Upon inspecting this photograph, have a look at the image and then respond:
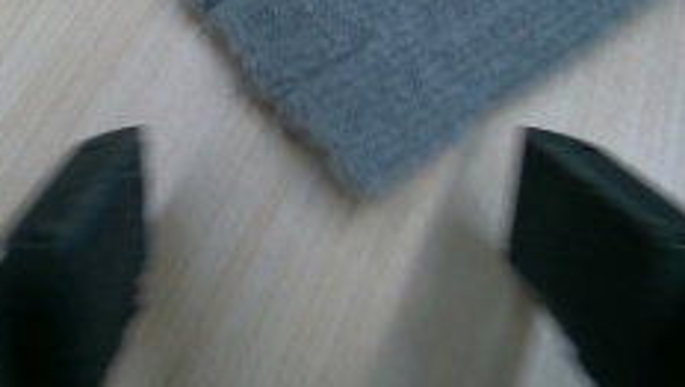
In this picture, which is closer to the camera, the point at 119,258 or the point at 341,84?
the point at 119,258

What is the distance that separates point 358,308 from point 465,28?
0.060 metres

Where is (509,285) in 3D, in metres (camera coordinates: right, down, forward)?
(0.028, 0.015, 0.115)

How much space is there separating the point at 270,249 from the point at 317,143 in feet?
0.070

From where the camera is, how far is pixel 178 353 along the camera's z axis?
0.345 feet

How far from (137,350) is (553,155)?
0.231 feet

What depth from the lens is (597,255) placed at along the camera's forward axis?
79 millimetres

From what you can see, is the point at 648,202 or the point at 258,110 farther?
the point at 258,110

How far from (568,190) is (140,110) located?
3.02 inches

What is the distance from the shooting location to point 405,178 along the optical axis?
120 millimetres

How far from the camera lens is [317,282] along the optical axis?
11.1cm

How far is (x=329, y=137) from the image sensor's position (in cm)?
11.7

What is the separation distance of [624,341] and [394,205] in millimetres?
50

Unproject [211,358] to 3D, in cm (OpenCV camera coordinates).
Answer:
(-2.2, 2.7, 10.5)

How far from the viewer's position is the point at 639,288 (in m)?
0.072

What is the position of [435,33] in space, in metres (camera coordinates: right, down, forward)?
(0.018, -0.032, 0.128)

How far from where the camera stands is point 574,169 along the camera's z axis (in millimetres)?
83

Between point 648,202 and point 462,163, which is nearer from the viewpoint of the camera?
point 648,202

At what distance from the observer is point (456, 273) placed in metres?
0.115

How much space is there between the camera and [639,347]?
7.3cm

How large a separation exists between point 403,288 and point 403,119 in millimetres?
31
